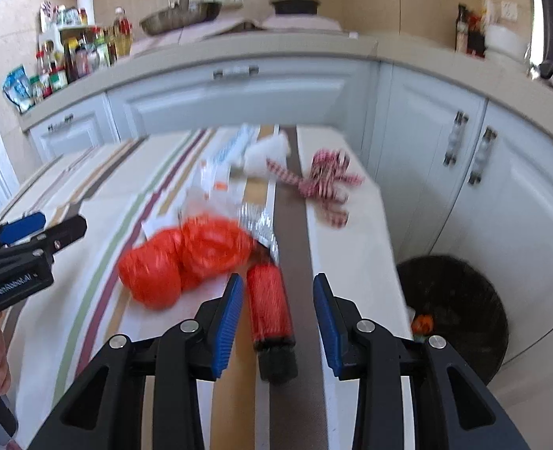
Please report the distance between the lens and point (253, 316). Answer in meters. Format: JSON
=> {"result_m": 0.134}
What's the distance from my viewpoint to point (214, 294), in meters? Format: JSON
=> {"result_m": 0.162}
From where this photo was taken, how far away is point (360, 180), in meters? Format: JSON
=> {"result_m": 0.241}
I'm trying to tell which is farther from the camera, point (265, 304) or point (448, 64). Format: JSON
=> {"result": "point (448, 64)"}
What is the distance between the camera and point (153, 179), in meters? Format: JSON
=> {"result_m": 0.289}
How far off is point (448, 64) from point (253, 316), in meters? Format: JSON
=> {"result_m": 0.523}
